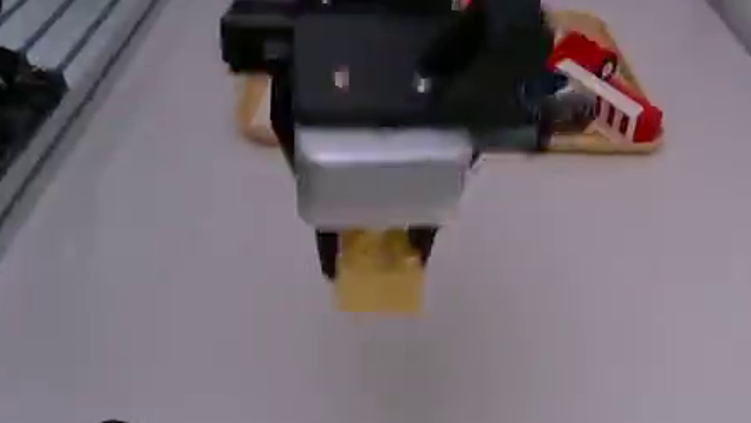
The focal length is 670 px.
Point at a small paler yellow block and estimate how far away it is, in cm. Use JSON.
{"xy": [380, 269], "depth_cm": 25.2}
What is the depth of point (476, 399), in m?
0.391
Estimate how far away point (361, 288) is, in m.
0.254
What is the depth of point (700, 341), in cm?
44.2
